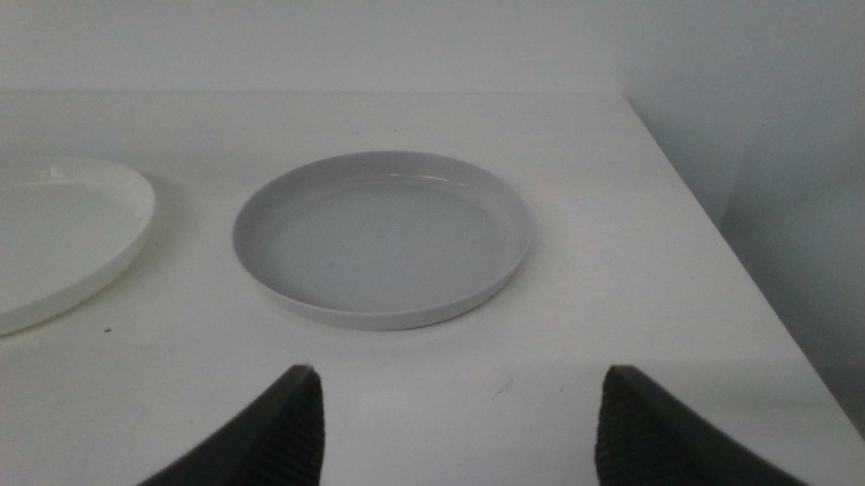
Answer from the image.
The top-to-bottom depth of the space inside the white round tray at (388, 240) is 1.7 cm.
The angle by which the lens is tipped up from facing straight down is 54 deg.
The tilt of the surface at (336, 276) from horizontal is 1 deg.
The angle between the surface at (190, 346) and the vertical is 90 deg.
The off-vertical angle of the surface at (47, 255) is 89 deg.
